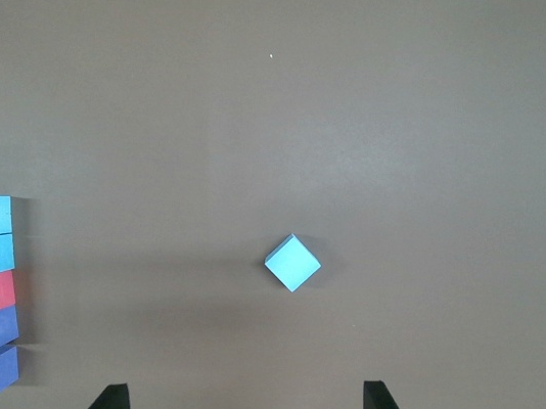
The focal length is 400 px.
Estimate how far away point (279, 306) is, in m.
0.659
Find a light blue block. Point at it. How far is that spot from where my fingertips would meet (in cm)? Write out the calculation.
Where the fingertips would meet: pixel (247, 389), depth ≈ 16.4 cm
Light blue block: pixel (292, 263), depth ≈ 59.1 cm
Ahead = object depth - fingertip depth = 59.1 - 16.4 = 42.7 cm
Right of the fingertips ≈ 4.0 cm
Down from the fingertips ≈ -3.2 cm
Distance = √(ahead² + right² + down²) = √(42.7² + 4.0² + (-3.2)²) = 43.0 cm
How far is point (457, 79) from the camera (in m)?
0.603
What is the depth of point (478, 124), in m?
0.611
